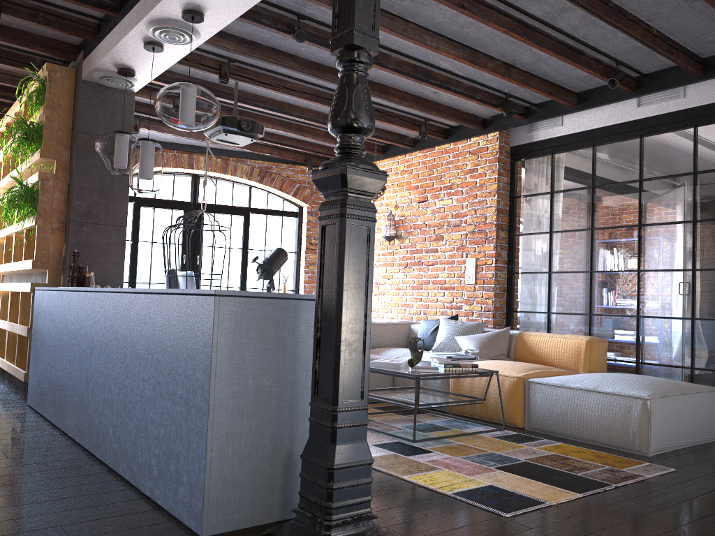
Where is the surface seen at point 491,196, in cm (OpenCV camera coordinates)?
(132, -74, 610)

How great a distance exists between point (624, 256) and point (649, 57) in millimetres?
1580

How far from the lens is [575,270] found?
18.2 feet

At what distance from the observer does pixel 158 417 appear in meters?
2.43

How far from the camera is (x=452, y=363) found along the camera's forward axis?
13.3 feet

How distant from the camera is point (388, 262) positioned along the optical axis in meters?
7.25

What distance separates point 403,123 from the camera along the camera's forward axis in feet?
20.3

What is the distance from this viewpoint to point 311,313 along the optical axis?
2.34m

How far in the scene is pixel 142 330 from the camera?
8.64ft

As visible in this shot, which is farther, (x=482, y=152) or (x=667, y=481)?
(x=482, y=152)

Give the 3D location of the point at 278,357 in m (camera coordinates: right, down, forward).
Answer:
(-0.29, 0.31, 2.25)

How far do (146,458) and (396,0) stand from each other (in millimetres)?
3028

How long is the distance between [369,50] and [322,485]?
147cm

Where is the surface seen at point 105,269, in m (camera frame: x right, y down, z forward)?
(-1.93, -0.02, 4.72)

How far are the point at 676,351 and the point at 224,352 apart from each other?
399 cm

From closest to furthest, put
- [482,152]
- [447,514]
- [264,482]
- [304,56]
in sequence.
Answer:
1. [264,482]
2. [447,514]
3. [304,56]
4. [482,152]

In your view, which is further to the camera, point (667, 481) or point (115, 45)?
point (115, 45)

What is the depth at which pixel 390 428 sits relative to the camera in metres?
4.06

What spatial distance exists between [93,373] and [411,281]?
14.0ft

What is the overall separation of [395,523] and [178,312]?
3.73 feet

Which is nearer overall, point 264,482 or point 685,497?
point 264,482

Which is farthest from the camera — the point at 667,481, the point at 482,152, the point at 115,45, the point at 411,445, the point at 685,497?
the point at 482,152

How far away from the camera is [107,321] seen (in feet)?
9.96
